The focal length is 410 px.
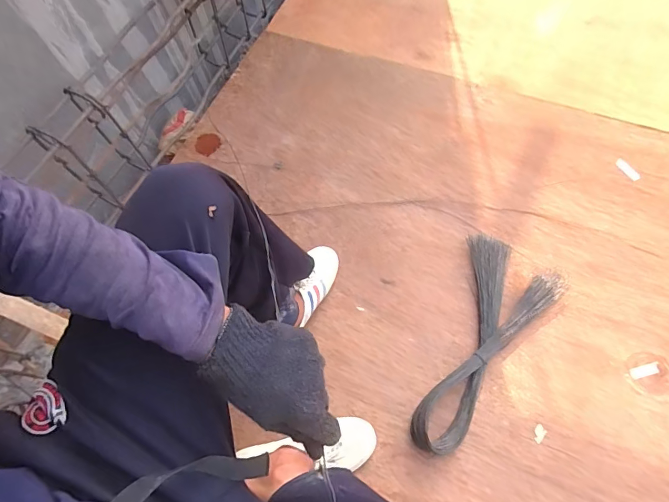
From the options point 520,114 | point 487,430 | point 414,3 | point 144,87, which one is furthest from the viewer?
point 414,3

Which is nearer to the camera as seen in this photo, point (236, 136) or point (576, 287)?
point (576, 287)

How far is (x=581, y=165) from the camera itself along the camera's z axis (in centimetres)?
94.1

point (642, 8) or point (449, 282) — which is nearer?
point (449, 282)

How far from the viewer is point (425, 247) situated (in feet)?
2.880

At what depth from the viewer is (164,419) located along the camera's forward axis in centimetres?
40.2

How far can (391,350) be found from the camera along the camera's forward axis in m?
0.801

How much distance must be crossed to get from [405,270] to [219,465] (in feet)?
1.851

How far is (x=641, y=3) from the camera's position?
4.031ft

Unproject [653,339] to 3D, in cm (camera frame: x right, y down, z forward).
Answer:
(60.3, 16.7, 77.8)

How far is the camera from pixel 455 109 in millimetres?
1045

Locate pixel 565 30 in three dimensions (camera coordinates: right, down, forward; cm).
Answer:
(67.6, -64.4, 120.3)

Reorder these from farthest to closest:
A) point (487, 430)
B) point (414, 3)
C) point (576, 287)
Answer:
point (414, 3) → point (576, 287) → point (487, 430)

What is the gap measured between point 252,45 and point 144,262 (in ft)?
3.744

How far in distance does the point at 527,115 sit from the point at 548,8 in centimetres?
49.4

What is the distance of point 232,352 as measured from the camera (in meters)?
0.351

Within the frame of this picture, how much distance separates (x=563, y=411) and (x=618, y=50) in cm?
104.0

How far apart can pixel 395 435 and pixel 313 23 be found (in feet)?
3.870

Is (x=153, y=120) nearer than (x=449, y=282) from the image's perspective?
No

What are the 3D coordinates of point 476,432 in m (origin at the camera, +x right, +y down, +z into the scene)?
(0.249, 0.318, 0.721)

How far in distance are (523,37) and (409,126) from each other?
511mm

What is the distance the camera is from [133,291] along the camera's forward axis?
0.336m

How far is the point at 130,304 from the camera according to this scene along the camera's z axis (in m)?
0.336
